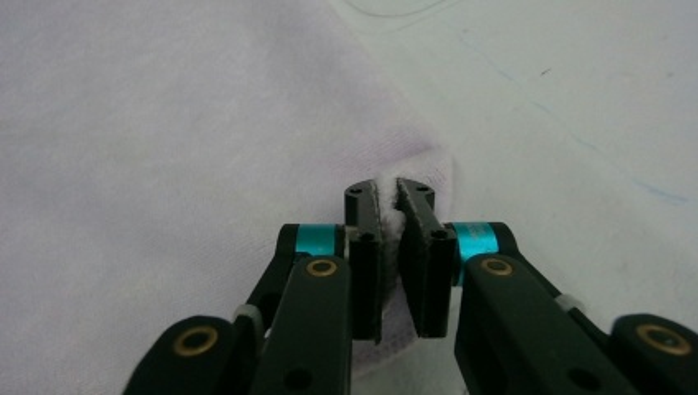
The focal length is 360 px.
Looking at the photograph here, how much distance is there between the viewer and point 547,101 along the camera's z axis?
127mm

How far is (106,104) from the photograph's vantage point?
16.1 cm

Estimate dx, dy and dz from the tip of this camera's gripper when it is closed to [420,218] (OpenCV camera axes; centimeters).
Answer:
(0.8, -0.2, -2.9)

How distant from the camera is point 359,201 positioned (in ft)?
0.296

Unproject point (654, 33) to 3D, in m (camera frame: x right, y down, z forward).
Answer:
(0.116, -0.062, 0.134)

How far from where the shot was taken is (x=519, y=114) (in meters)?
0.126

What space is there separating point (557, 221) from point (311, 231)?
0.074 m

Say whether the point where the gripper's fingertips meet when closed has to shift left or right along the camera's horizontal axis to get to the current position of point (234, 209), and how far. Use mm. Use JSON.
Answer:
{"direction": "left", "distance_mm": 44}

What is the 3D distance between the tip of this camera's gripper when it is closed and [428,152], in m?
0.026

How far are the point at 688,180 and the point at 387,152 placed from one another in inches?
3.58

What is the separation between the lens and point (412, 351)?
0.083 meters

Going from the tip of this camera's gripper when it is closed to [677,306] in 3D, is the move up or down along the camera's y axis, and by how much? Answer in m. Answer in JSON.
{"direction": "down", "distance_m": 0.022}

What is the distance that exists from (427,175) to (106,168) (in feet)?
0.414

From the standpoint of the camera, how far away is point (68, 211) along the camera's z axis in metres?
0.137

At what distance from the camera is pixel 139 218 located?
0.426 feet

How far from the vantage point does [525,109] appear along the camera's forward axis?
0.126 metres

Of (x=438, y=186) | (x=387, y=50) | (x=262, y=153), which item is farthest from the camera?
(x=387, y=50)

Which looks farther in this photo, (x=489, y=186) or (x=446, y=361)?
(x=489, y=186)

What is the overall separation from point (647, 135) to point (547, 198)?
0.042 m

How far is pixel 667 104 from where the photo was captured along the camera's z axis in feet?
0.393

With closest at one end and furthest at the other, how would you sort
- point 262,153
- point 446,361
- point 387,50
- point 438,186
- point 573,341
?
1. point 573,341
2. point 446,361
3. point 438,186
4. point 262,153
5. point 387,50

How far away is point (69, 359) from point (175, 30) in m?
0.154

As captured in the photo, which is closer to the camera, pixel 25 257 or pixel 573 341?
pixel 573 341

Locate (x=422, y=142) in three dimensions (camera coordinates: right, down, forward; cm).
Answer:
(2.3, -1.7, 11.4)

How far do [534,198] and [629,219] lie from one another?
26 millimetres

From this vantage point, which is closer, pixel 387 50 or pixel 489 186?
pixel 489 186

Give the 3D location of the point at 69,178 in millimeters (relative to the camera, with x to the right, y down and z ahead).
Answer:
(-113, -7, 143)
